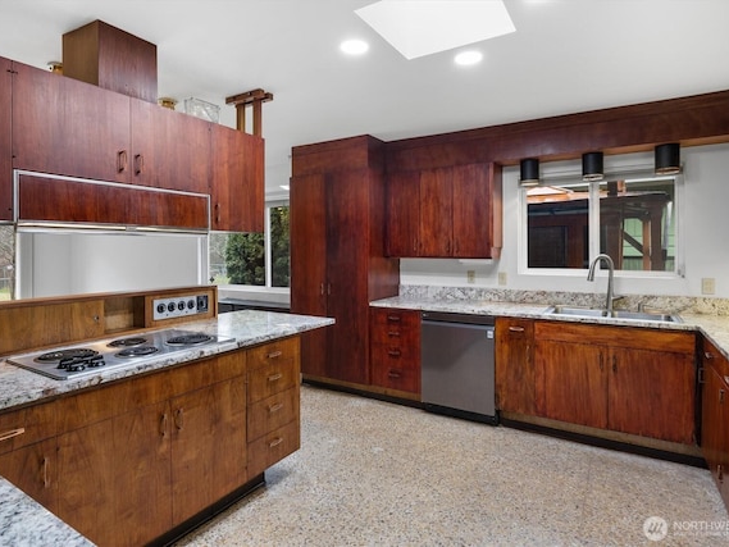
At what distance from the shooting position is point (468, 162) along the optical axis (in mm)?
3928

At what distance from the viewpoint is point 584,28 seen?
2.14 m

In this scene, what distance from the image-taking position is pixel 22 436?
1427 mm

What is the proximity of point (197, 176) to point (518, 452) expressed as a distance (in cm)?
272

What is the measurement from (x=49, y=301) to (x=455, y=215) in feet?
10.0

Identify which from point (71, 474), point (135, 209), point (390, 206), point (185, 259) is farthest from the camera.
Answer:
point (390, 206)

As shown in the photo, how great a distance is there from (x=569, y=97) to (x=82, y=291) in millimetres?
3212

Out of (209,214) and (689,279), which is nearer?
(209,214)

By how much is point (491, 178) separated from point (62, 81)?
306 cm

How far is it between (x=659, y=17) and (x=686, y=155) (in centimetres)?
169

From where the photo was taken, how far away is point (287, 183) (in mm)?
5267

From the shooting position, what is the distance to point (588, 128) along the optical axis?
3443 mm

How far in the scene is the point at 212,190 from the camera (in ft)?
8.78

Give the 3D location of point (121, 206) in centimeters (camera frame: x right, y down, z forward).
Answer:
(-122, -33, 220)

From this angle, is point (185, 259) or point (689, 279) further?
point (689, 279)

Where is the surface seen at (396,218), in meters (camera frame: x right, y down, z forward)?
(0.30, -0.52, 4.26)

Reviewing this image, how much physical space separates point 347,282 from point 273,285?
1.70m

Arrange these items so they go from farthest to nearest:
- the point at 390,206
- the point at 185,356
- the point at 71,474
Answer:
the point at 390,206 → the point at 185,356 → the point at 71,474

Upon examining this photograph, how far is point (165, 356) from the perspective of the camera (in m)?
1.87

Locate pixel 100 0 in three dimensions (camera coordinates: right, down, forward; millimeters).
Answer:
(-1136, -1173, 1891)

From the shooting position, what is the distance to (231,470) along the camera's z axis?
221 cm

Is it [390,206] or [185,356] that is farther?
[390,206]

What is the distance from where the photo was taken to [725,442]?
219cm
